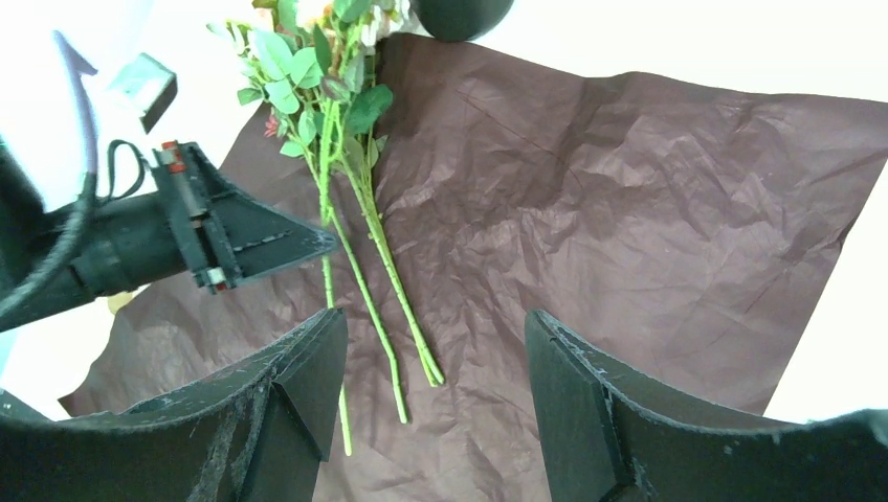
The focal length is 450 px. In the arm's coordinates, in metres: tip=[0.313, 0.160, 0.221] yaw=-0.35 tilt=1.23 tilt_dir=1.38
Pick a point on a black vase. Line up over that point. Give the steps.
Black vase: at (458, 20)
Going straight down, the gripper lands at: (549, 366)
Error right in the picture ≈ -0.055 m
Error up in the picture ≈ 0.312 m
Picture right, in the arm's axes = (cos(yaw), sin(yaw)) = (cos(-0.35), sin(-0.35)) = (0.939, -0.343)
Picture up, in the arm's axes = (-sin(yaw), cos(yaw)) = (0.343, 0.939)
Move = error right * picture right + error up * picture up = -0.055 * (0.939, -0.343) + 0.312 * (0.343, 0.939) = (0.055, 0.312) m
New position = tip + move = (0.313, 0.160) + (0.055, 0.312) = (0.368, 0.472) m
Distance to move = sqrt(0.055^2 + 0.312^2) = 0.317 m
Lined up before the move (within 0.02 m)? 0.317 >= 0.02, so no
